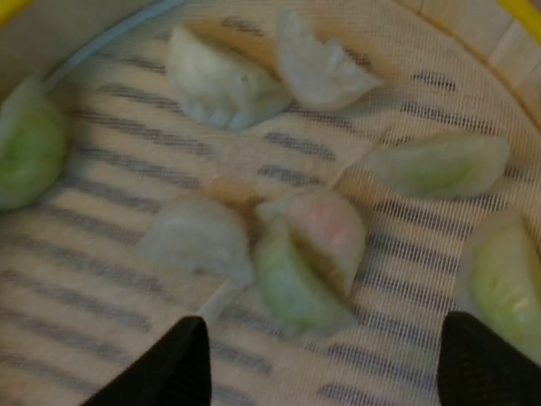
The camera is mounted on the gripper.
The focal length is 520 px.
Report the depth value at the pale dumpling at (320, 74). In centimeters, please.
19.0 cm
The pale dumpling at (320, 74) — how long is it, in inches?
1.5 in
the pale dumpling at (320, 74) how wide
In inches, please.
1.0 in
